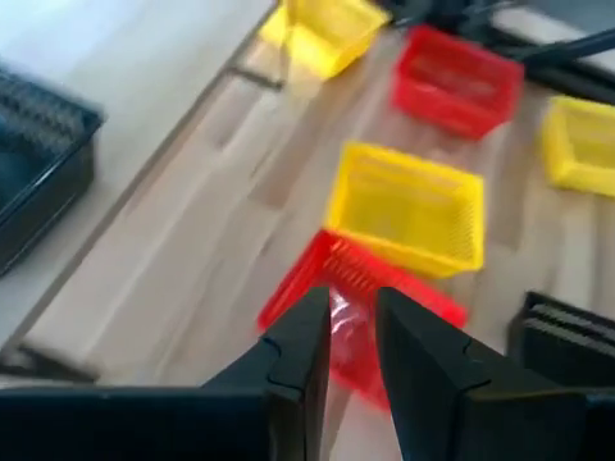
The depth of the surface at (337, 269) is 41.3 centimetres.
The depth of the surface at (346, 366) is 37.9 centimetres.
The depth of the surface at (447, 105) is 50.5 centimetres.
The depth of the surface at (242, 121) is 50.4 centimetres.
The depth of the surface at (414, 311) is 8.7 centimetres.
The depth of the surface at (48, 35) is 32.6 centimetres.
